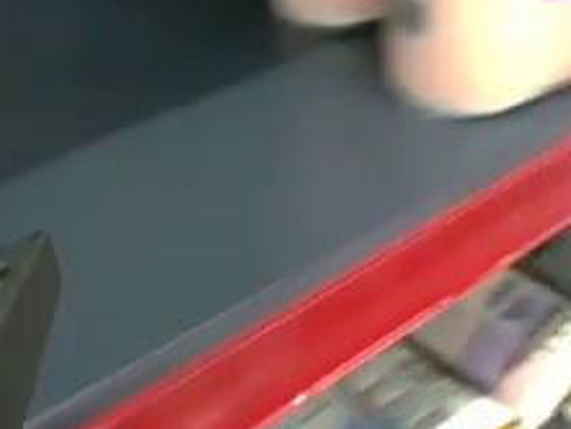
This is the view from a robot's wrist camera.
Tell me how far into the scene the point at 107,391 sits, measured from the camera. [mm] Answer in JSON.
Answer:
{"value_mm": 305}
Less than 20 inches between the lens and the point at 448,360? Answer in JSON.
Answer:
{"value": false}
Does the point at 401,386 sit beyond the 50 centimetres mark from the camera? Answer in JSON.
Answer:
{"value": true}
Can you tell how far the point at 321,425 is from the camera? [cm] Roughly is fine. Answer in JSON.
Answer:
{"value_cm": 75}
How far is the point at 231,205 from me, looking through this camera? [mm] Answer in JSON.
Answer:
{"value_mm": 379}
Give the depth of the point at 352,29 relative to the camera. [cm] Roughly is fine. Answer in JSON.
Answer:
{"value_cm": 50}
